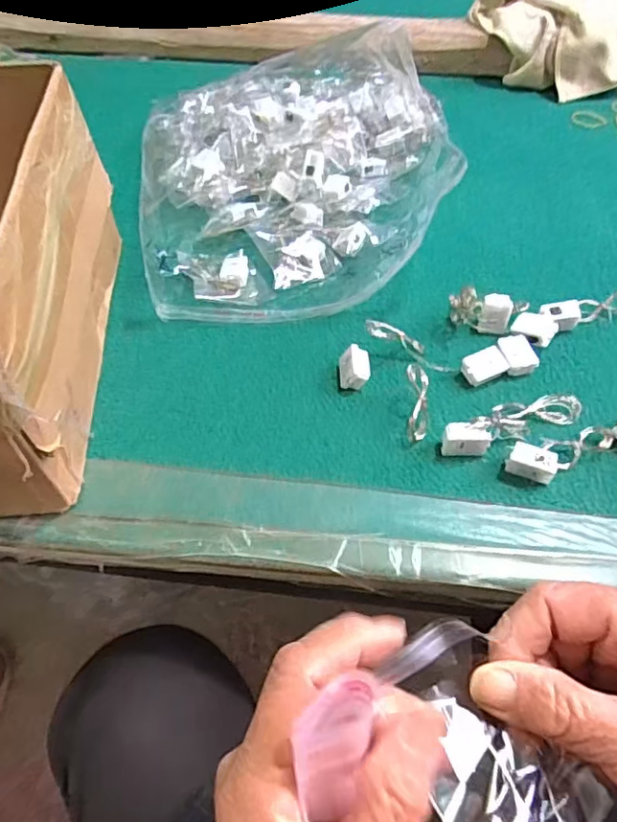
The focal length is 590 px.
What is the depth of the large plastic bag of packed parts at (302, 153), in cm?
53.5
